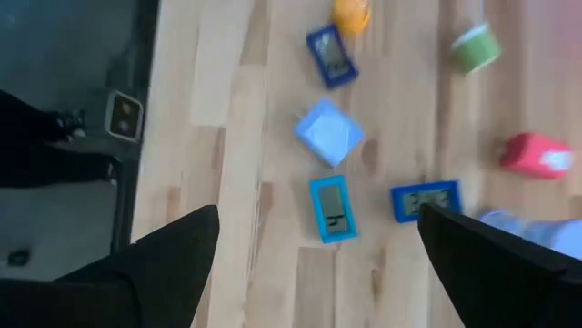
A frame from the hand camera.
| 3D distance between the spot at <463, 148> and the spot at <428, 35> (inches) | 5.0 |
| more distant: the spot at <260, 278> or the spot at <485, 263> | spot at <260, 278> |
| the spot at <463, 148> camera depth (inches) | 11.8 |
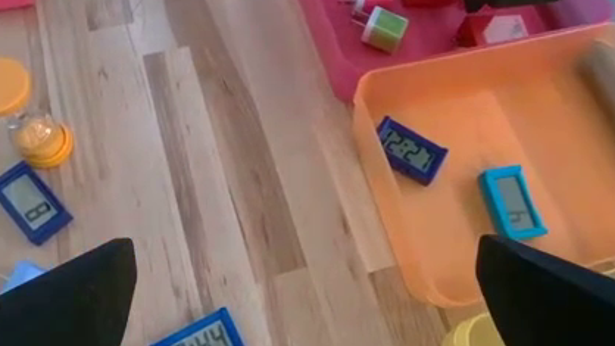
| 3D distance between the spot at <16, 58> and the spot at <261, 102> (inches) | 9.0 |
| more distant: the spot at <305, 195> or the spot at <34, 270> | spot at <305, 195> |
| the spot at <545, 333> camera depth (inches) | 3.5 |
